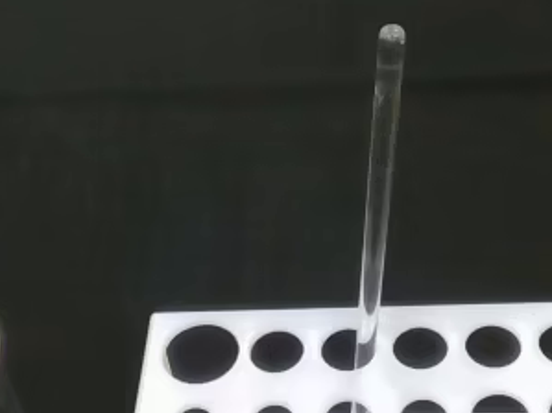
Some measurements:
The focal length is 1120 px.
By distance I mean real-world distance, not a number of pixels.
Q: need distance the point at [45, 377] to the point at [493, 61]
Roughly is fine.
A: around 33 centimetres
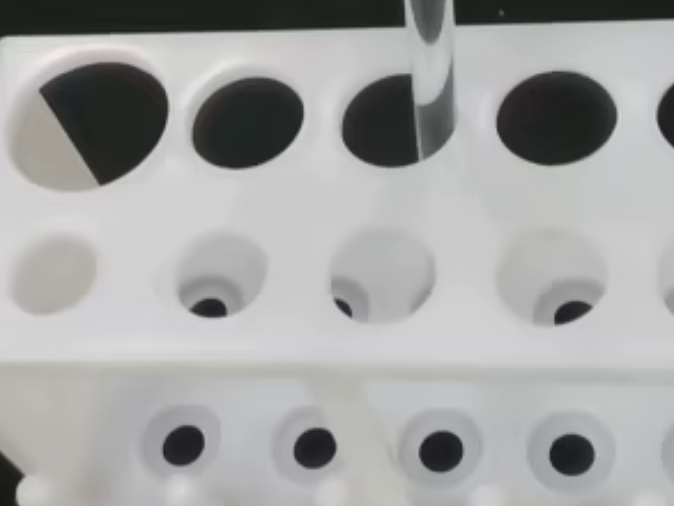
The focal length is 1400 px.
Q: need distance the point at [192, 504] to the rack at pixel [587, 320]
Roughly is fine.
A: around 8 centimetres
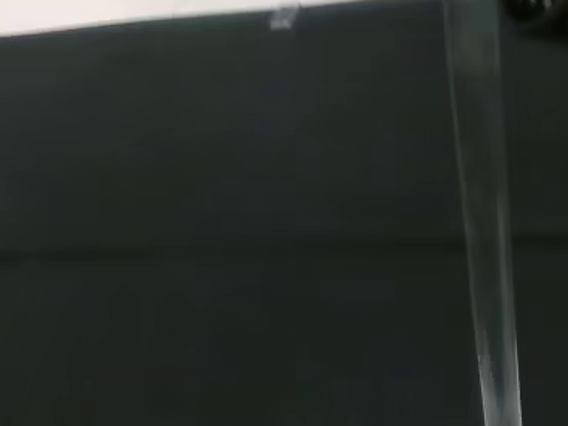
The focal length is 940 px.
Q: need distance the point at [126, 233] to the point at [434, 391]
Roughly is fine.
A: around 23 centimetres
